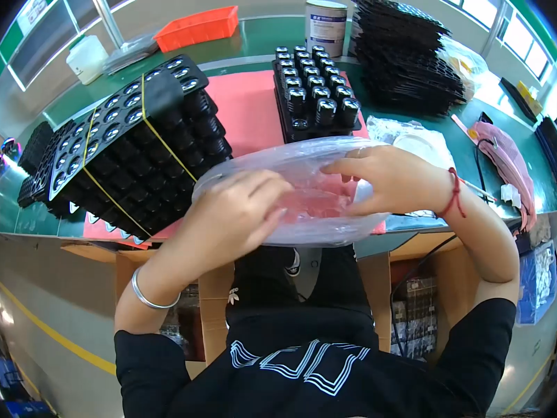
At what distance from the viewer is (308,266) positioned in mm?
1058

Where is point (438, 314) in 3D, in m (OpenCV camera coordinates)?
(0.800, 0.512, 0.749)

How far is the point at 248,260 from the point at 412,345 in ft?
2.854

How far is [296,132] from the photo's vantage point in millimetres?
259

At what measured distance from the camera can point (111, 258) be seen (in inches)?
26.41

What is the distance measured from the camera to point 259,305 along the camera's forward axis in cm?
51.2

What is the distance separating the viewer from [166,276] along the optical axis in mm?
181

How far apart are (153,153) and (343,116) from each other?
0.225 meters

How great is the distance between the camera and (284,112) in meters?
0.263

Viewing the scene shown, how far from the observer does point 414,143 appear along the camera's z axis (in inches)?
12.38

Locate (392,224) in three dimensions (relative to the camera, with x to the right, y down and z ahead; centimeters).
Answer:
(16.7, 2.1, 28.1)

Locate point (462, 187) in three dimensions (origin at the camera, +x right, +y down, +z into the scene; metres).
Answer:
(0.197, -0.025, 0.166)

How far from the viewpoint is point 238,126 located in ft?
1.104

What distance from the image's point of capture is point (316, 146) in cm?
22.4

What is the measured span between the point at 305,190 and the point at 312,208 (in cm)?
2.5
